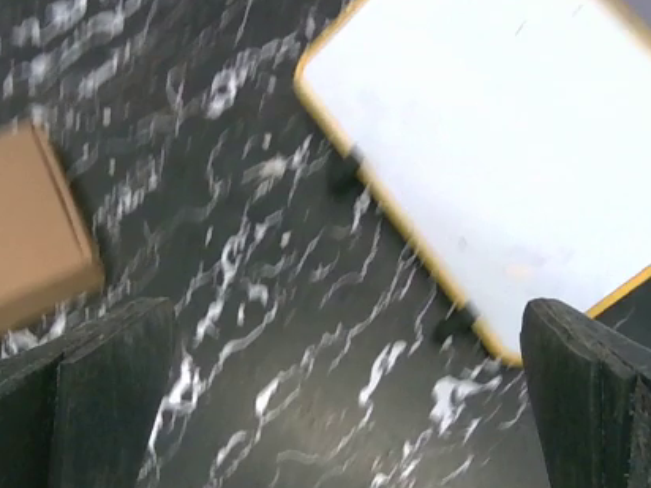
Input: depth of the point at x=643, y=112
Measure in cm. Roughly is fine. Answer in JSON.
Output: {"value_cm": 39}
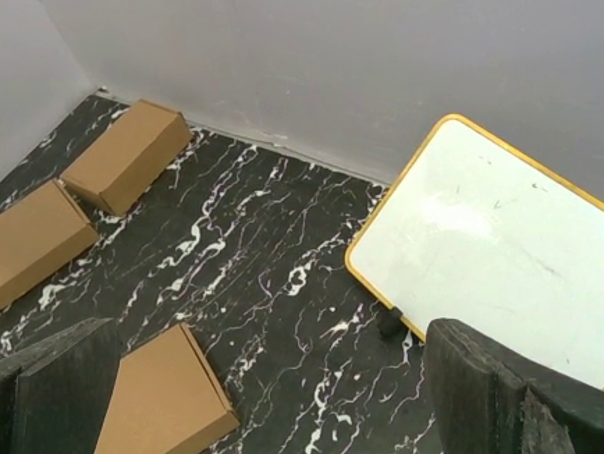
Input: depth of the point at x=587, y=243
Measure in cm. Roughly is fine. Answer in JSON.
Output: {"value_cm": 50}
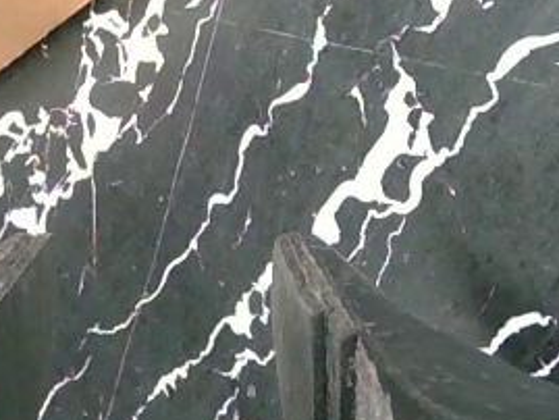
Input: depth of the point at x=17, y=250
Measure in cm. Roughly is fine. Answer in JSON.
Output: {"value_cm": 13}
